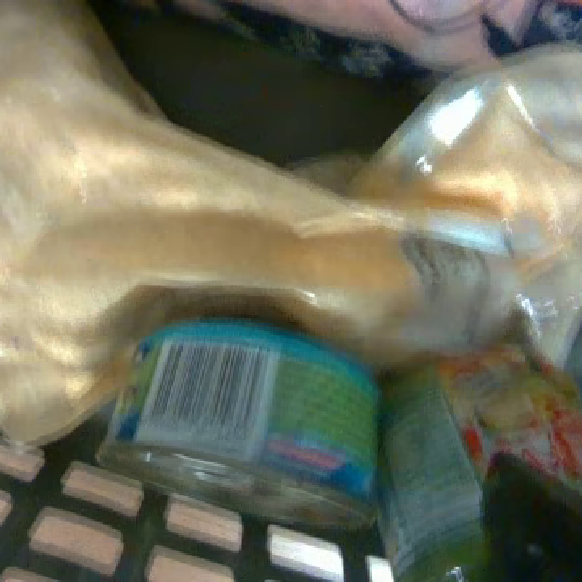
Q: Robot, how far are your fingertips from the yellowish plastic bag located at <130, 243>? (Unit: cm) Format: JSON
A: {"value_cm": 7.1}
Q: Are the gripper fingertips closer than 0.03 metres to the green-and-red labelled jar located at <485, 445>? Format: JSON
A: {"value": false}
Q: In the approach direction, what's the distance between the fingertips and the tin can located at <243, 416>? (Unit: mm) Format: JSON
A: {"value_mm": 29}
